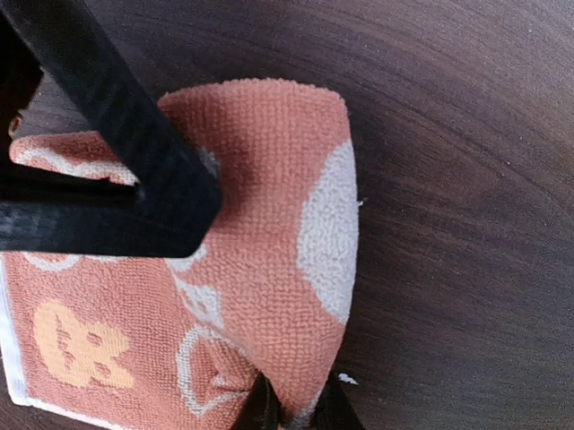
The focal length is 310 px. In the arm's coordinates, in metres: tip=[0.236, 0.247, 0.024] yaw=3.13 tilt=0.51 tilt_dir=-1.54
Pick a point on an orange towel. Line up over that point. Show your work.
Orange towel: at (117, 342)
Going straight down, the gripper lands at: (296, 375)
Gap right in the image ≈ -0.067 m
Gap up in the image ≈ 0.007 m
Image right, in the arm's axes = (cos(yaw), sin(yaw)) = (cos(3.13), sin(3.13)) = (-1.000, 0.012)
Image up, in the arm's axes = (-sin(yaw), cos(yaw)) = (-0.012, -1.000)
Move = gap right · image right + gap up · image up = -0.067 · (-1.000, 0.012) + 0.007 · (-0.012, -1.000) = (0.067, -0.008) m
New position = tip + move = (0.236, 0.247) + (0.067, -0.008) = (0.303, 0.239) m
Distance to move = √(0.067² + (-0.008)²) = 0.067 m
Lined up to begin with (within 0.02 m)? 0.067 ≥ 0.02, so no
